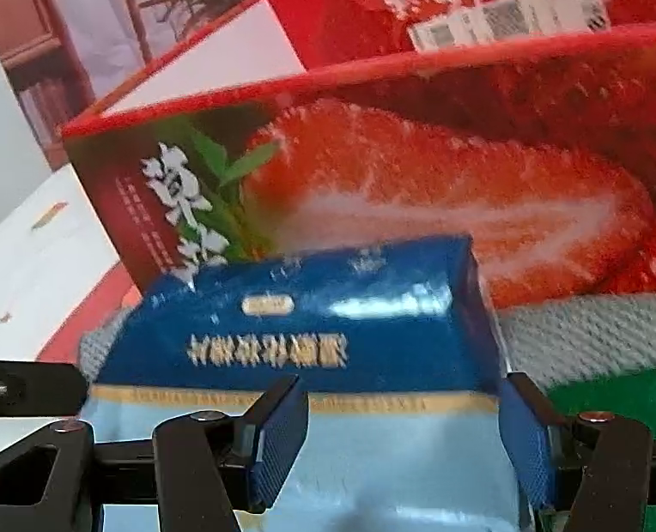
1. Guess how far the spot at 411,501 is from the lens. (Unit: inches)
Depth: 6.6 in.
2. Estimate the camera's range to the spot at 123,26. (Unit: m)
0.799 m or so.
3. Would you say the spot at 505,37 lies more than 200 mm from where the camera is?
yes
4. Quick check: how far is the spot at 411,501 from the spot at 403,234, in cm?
Best guess: 10.0 cm.
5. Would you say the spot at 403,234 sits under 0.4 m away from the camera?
yes
